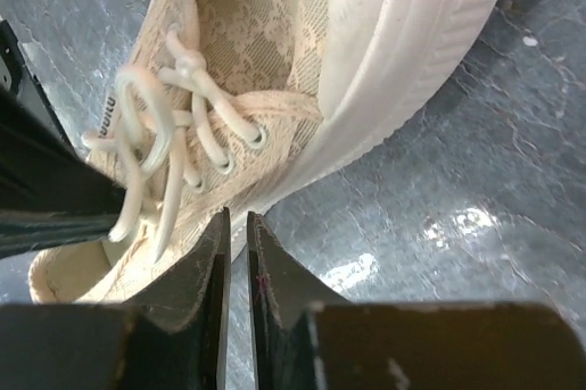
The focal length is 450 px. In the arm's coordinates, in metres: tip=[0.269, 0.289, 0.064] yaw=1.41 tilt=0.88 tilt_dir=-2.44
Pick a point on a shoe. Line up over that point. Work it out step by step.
Shoe: at (313, 11)
Going straight down, the gripper lands at: (265, 210)
Offset right in the image ≈ 0.025 m
Offset up in the image ≈ 0.067 m
Image right, in the arm's axes = (cos(yaw), sin(yaw)) = (cos(1.41), sin(1.41)) = (0.160, 0.987)
Image up, in the arm's axes = (-sin(yaw), cos(yaw)) = (-0.987, 0.160)
Move = offset right × image right + offset up × image up = 0.025 × (0.160, 0.987) + 0.067 × (-0.987, 0.160) = (-0.062, 0.035) m
Target = tip + move = (0.269, 0.289) + (-0.062, 0.035) = (0.207, 0.324) m
Length of the move = √((-0.062)² + 0.035²) = 0.071 m
Lined up already (within 0.02 m)? 0.071 ≥ 0.02, so no
